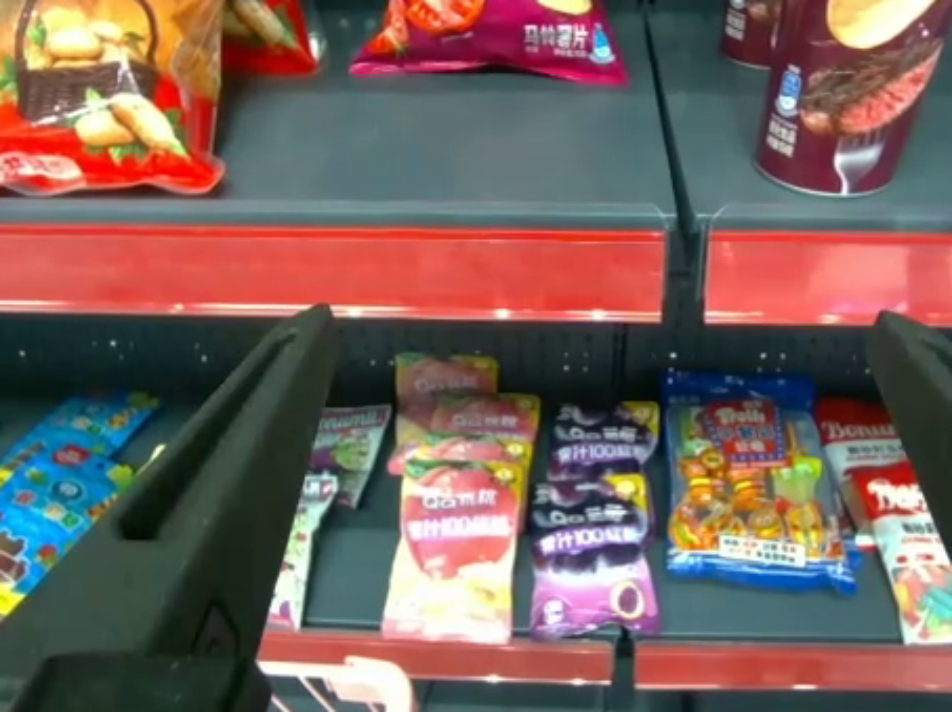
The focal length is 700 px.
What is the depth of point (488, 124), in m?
0.377
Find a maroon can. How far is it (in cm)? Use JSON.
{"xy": [866, 22], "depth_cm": 27.0}
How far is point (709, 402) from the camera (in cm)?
71.3
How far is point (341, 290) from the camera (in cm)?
31.2
